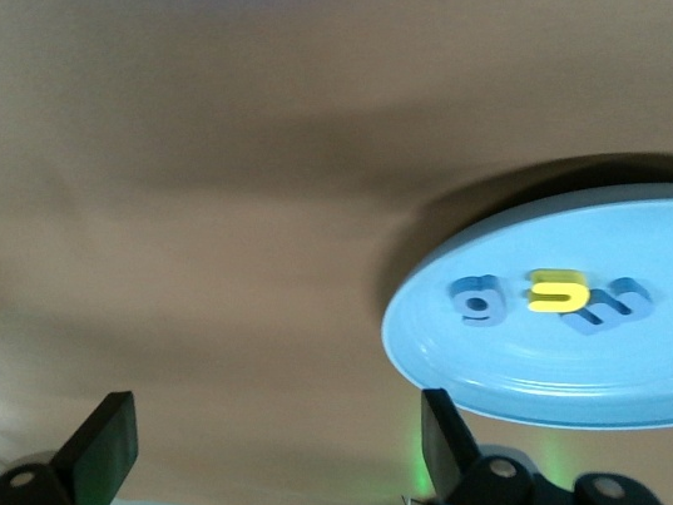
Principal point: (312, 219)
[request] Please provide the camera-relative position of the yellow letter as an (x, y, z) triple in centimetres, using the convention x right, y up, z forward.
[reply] (10.9, -3.1, 21.5)
